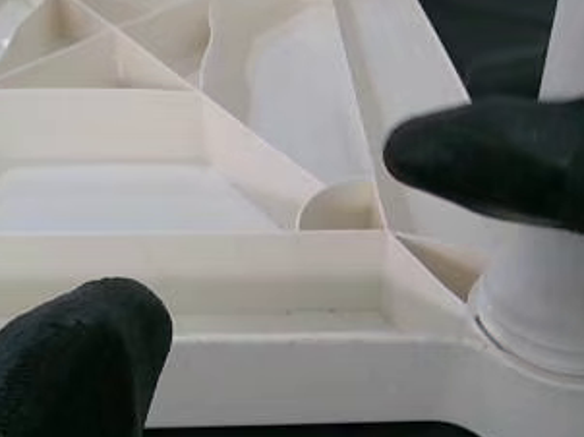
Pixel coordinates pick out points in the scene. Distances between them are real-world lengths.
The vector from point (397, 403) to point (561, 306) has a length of 6.0 centimetres.
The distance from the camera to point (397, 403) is 23.7 centimetres.
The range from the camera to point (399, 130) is 20.9 centimetres.
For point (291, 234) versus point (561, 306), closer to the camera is point (561, 306).
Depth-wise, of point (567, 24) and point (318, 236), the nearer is point (567, 24).
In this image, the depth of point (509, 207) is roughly 19.0 centimetres.
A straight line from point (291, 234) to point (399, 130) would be 5.4 centimetres long.
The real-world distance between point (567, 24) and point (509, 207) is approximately 4.5 centimetres.
